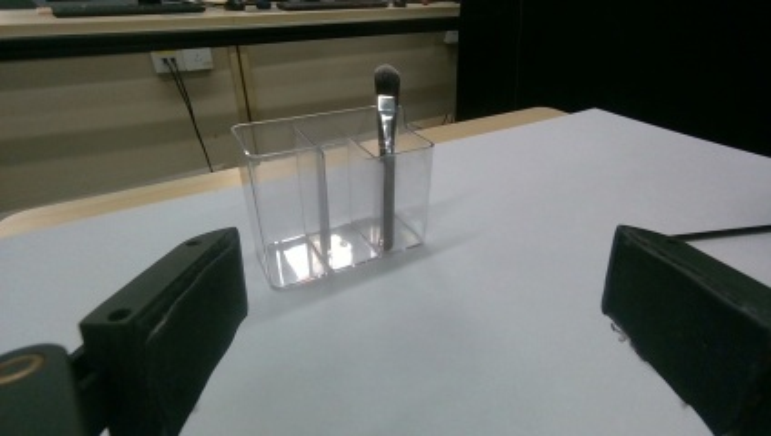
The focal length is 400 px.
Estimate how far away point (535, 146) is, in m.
0.510
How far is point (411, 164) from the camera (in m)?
0.276
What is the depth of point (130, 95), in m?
1.209
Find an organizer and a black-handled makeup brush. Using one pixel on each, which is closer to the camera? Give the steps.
Organizer: pixel (319, 186), depth ≈ 24.9 cm
Black-handled makeup brush: pixel (386, 75), depth ≈ 30.0 cm
Compare the depths: 24.9 < 30.0
Closer: organizer
